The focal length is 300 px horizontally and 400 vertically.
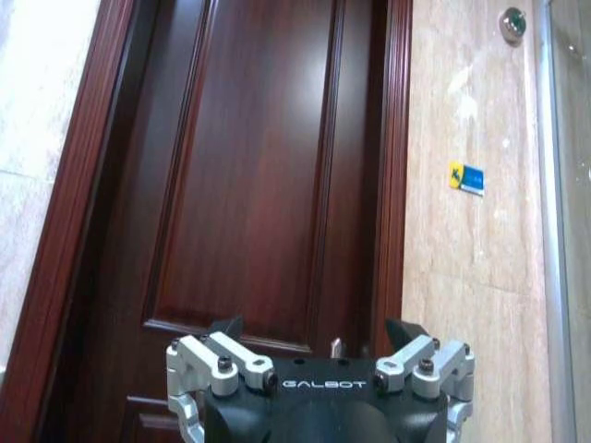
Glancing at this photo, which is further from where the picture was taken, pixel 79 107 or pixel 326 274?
pixel 326 274

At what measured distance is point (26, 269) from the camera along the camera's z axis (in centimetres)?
60.2

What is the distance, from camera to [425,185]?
34.02 inches

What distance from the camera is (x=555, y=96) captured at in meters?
1.00

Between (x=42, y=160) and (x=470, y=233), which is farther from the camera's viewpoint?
(x=470, y=233)

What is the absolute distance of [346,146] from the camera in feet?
3.08

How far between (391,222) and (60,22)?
0.89 metres

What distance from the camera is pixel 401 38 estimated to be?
2.983 ft

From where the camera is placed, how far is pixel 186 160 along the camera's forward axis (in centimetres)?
81.8

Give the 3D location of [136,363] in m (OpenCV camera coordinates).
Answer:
(-0.391, 0.240, 0.705)

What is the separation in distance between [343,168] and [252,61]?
0.37 metres

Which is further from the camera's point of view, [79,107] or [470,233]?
[470,233]

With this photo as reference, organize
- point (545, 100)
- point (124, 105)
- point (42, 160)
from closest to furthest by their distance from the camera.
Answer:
1. point (42, 160)
2. point (124, 105)
3. point (545, 100)

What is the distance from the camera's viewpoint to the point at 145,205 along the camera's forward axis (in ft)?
2.53

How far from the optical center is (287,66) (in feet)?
3.08

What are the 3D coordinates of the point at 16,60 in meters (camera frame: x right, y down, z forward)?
(-0.636, -0.278, 0.665)

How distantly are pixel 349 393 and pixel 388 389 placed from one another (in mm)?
17

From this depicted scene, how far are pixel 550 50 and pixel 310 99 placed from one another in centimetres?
85.3

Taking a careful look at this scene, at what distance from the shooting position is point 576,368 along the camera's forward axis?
2.680 feet

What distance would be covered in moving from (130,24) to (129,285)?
48.1 centimetres

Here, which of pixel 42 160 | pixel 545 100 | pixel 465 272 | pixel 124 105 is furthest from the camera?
pixel 545 100

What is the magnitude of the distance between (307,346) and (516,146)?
825mm

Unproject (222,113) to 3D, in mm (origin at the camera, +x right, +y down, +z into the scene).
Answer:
(-230, -244, 864)
